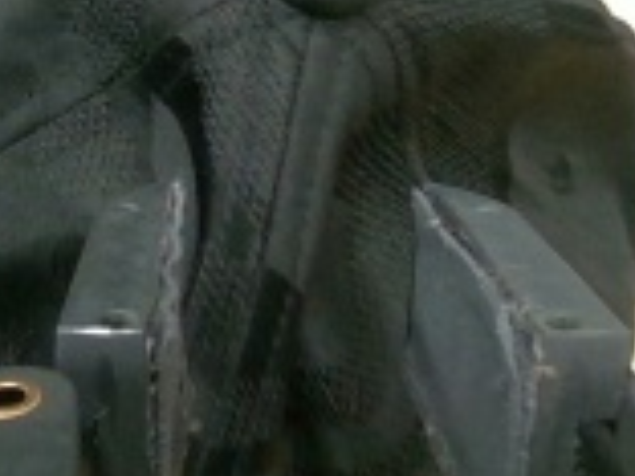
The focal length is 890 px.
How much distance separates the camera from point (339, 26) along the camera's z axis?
0.120m

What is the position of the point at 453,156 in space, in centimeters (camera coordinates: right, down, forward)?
(2.1, -1.3, 14.4)

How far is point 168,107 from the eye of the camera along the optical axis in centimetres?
12.2

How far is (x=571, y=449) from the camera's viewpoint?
76 millimetres

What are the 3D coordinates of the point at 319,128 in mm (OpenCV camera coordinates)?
(0, -15, 118)

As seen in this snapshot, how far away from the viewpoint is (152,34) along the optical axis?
12.1 cm

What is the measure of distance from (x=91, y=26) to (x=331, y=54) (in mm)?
35

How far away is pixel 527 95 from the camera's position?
0.155 metres

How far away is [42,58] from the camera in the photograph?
0.127 metres

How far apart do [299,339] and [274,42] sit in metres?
0.040

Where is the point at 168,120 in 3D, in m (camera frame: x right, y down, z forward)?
(-0.021, -0.017, 0.123)

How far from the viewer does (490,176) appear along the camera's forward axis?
0.508ft

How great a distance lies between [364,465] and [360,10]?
66 millimetres

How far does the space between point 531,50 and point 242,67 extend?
54 mm

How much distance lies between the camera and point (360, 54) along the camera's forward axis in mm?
122

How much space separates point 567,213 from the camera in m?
0.174
